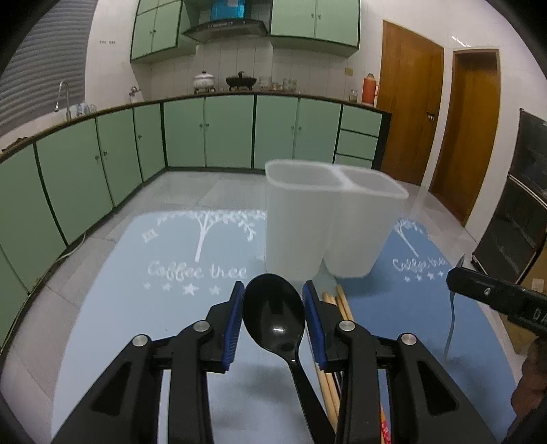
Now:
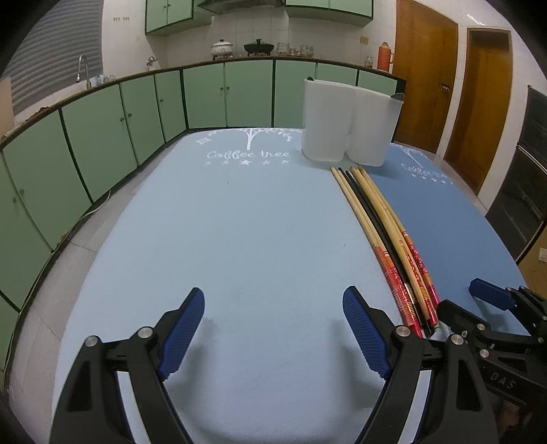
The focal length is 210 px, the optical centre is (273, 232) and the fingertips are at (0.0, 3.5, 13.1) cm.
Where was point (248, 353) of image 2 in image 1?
out of view
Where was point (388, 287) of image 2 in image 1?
out of view
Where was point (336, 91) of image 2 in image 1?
[311, 194]
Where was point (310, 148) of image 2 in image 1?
[275, 261]
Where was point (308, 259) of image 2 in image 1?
out of view
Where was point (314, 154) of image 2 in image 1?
[280, 269]
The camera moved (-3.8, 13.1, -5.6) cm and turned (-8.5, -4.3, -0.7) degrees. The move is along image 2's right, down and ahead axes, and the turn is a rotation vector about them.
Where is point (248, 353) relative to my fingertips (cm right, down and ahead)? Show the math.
In image 1: out of view, so can't triangulate
Estimated depth ≈ 11.4 cm
Right of the camera ≈ -1.5 cm
Down from the camera ≈ 7.5 cm
Offset = (right, down, depth) - fingertips = (-1.5, 7.5, 11.4) - (0.0, 3.5, 13.1) = (-1.5, 4.0, -1.7) cm
If I closed now, would that point be between the fingertips? no
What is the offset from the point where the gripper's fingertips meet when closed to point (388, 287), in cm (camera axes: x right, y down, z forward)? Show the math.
In image 1: out of view, so can't triangulate
Estimated depth ≈ 14.9 cm
Right of the camera ≈ 9.4 cm
Down from the camera ≈ 4.5 cm
Offset = (right, down, depth) - fingertips = (9.4, 4.5, 14.9) - (0.0, 3.5, 13.1) = (9.4, 1.0, 1.8) cm
If I closed now, would that point be between the fingertips? no
